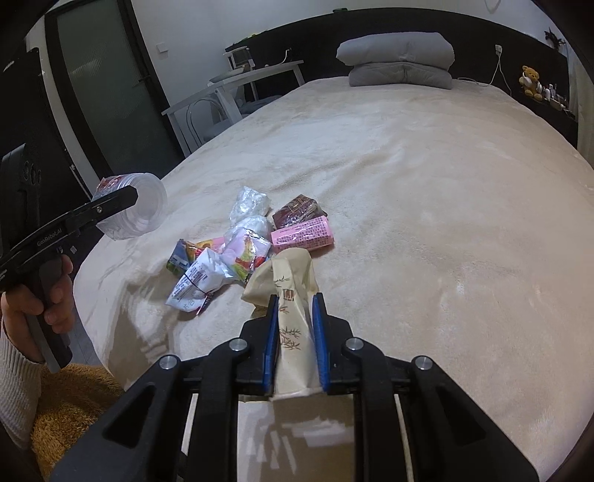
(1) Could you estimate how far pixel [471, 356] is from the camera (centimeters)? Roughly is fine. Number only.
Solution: 12
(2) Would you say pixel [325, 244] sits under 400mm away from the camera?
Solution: Yes
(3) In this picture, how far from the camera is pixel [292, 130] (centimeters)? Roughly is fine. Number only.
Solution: 59
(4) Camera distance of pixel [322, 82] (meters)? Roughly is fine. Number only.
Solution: 1.26
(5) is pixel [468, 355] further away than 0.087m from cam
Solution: Yes
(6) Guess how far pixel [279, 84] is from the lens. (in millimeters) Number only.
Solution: 1608
